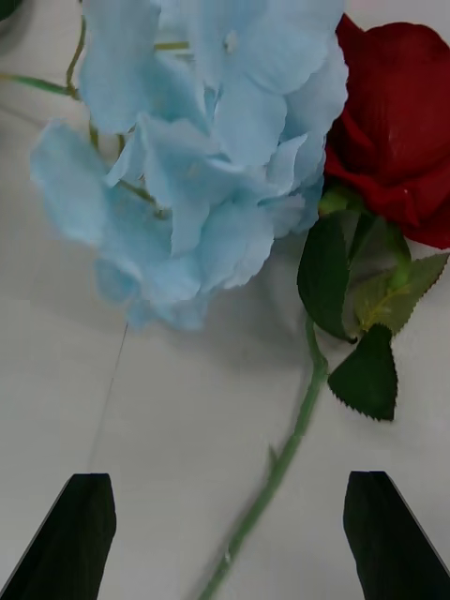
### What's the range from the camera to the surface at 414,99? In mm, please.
It's 120 mm away.

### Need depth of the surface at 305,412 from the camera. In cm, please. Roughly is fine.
The surface at 305,412 sits about 19 cm away.

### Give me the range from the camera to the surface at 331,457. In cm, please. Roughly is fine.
About 19 cm.

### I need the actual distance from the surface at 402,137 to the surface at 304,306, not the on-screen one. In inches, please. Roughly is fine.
3 in or so.

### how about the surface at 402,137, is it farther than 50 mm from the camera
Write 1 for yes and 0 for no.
1

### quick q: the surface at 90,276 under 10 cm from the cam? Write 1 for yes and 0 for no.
0

